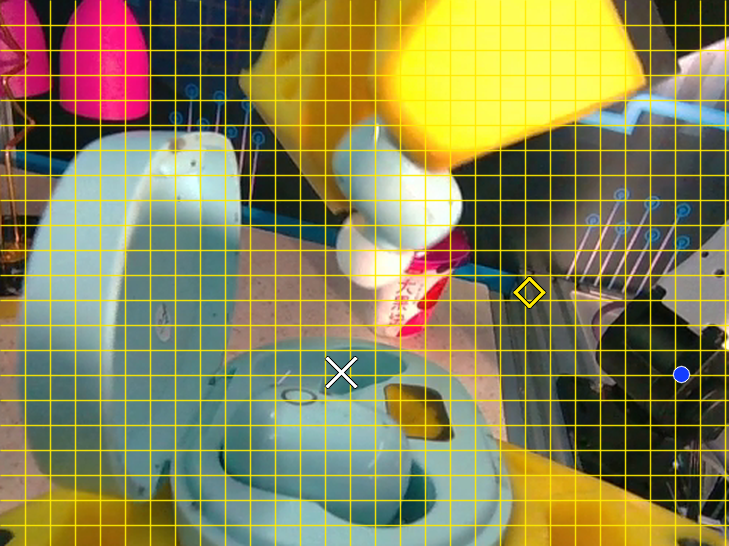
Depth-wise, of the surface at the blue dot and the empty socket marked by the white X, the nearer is the empty socket marked by the white X.
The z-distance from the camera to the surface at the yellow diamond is 69.8 centimetres.
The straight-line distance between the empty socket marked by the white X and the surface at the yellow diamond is 64.5 centimetres.
